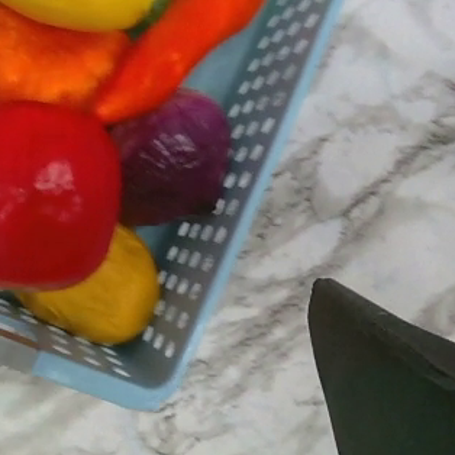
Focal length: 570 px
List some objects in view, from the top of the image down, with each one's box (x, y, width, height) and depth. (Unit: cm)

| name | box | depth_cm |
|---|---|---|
| purple onion | [112, 88, 118, 138] | 25.9 |
| yellow bell pepper | [16, 225, 143, 120] | 27.3 |

